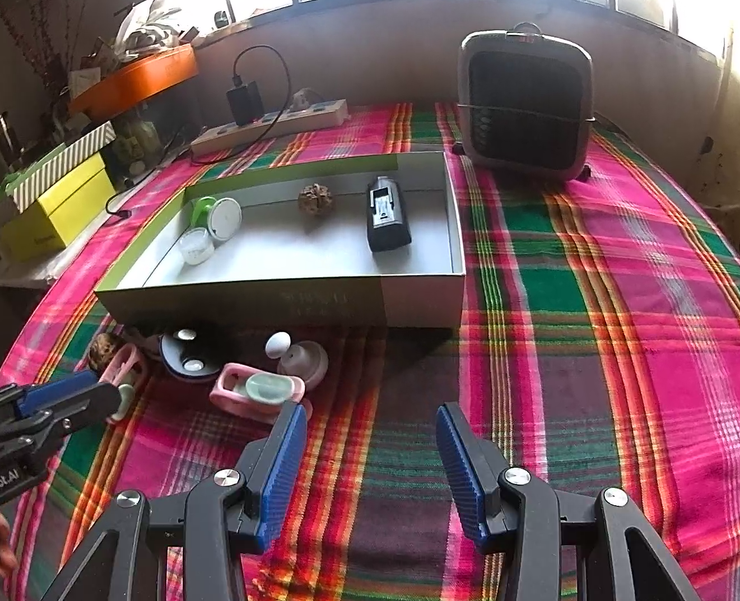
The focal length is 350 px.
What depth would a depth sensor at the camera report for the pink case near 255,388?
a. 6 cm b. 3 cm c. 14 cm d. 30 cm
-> c
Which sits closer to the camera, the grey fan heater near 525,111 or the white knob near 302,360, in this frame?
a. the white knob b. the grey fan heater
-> a
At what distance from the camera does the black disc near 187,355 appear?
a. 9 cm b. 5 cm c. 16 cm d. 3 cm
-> c
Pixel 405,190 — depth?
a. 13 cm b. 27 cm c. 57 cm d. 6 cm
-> b
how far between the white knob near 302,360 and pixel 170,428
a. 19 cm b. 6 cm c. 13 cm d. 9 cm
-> d
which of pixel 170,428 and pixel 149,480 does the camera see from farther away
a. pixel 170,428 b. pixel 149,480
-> a
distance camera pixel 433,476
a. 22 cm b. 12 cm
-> b
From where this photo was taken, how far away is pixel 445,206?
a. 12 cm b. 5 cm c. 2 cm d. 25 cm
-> d
